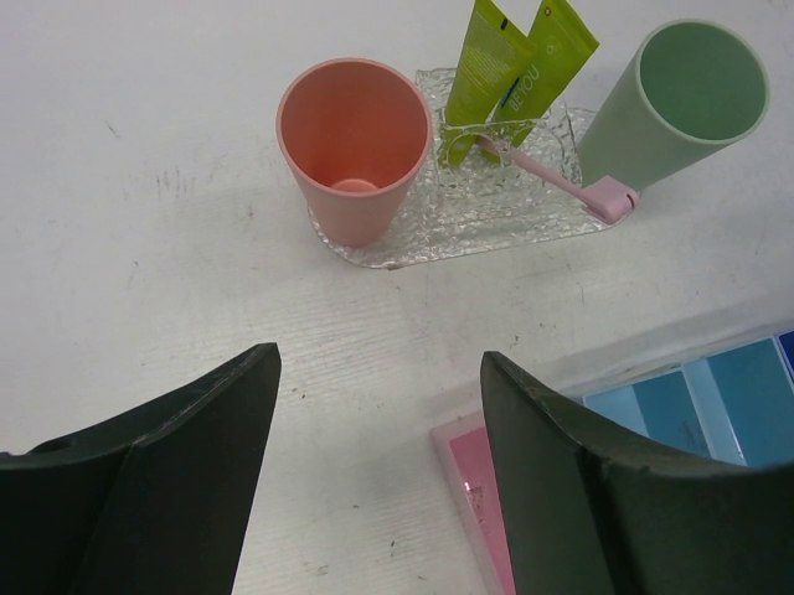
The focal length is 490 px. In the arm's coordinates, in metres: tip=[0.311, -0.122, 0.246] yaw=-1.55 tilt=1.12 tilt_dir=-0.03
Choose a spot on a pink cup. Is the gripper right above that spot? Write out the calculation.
Pink cup: pixel (354, 124)
Where the gripper would land: (359, 392)
Gap right in the picture ≈ -0.011 m
Gap up in the picture ≈ 0.176 m
Picture right, in the arm's axes = (cos(yaw), sin(yaw)) = (cos(-1.55), sin(-1.55)) = (0.021, -1.000)
Picture up, in the arm's axes = (-sin(yaw), cos(yaw)) = (1.000, 0.021)
Move = gap right · picture right + gap up · picture up = -0.011 · (0.021, -1.000) + 0.176 · (1.000, 0.021) = (0.176, 0.015) m
New position = tip + move = (0.311, -0.122) + (0.176, 0.015) = (0.487, -0.107) m
Distance to move = √(0.176² + 0.015²) = 0.177 m
Lined up (within 0.02 m)? 0.177 ≥ 0.02, so no
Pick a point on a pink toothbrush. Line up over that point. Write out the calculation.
Pink toothbrush: pixel (608, 198)
Where the gripper would land: (359, 392)
Gap right in the picture ≈ 0.135 m
Gap up in the picture ≈ 0.104 m
Picture right, in the arm's axes = (cos(yaw), sin(yaw)) = (cos(-1.55), sin(-1.55)) = (0.021, -1.000)
Picture up, in the arm's axes = (-sin(yaw), cos(yaw)) = (1.000, 0.021)
Move = gap right · picture right + gap up · picture up = 0.135 · (0.021, -1.000) + 0.104 · (1.000, 0.021) = (0.107, -0.133) m
New position = tip + move = (0.311, -0.122) + (0.107, -0.133) = (0.418, -0.255) m
Distance to move = √(0.107² + (-0.133)²) = 0.171 m
Lined up already (within 0.02 m)? 0.171 ≥ 0.02, so no
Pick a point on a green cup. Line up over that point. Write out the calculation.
Green cup: pixel (690, 96)
Where the gripper would land: (359, 392)
Gap right in the picture ≈ 0.228 m
Gap up in the picture ≈ 0.208 m
Picture right, in the arm's axes = (cos(yaw), sin(yaw)) = (cos(-1.55), sin(-1.55)) = (0.021, -1.000)
Picture up, in the arm's axes = (-sin(yaw), cos(yaw)) = (1.000, 0.021)
Move = gap right · picture right + gap up · picture up = 0.228 · (0.021, -1.000) + 0.208 · (1.000, 0.021) = (0.213, -0.224) m
New position = tip + move = (0.311, -0.122) + (0.213, -0.224) = (0.524, -0.346) m
Distance to move = √(0.213² + (-0.224)²) = 0.309 m
Lined up already (within 0.02 m)? 0.309 ≥ 0.02, so no
